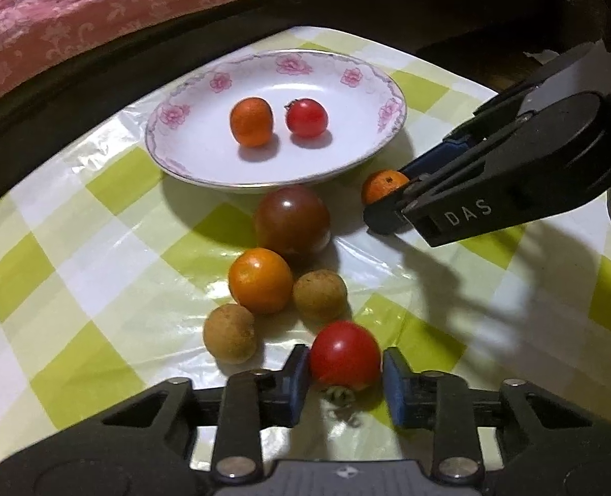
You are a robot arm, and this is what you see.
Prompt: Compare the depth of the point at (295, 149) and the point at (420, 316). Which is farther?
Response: point at (295, 149)

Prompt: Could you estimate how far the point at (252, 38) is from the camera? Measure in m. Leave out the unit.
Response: 0.369

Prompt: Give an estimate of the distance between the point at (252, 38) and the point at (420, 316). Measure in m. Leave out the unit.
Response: 0.347

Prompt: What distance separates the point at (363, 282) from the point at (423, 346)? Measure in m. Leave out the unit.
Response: 0.046

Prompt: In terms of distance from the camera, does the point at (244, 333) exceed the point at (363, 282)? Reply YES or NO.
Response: NO

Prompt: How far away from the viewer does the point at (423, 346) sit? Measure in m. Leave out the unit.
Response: 0.168

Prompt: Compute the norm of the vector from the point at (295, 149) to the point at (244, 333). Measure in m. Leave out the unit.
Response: 0.143

